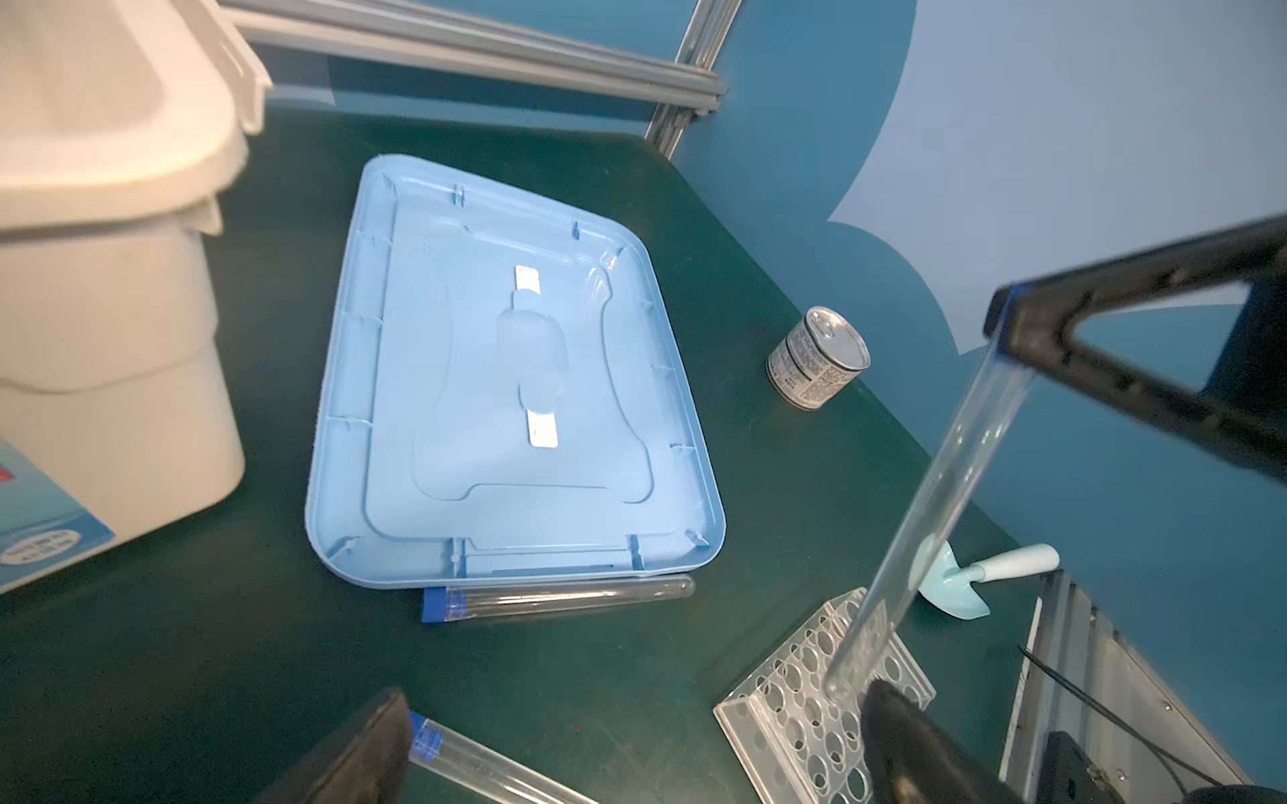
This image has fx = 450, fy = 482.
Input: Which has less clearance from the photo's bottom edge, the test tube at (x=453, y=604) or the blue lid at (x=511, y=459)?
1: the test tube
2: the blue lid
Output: 1
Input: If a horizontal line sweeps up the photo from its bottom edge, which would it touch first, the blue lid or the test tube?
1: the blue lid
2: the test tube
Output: 2
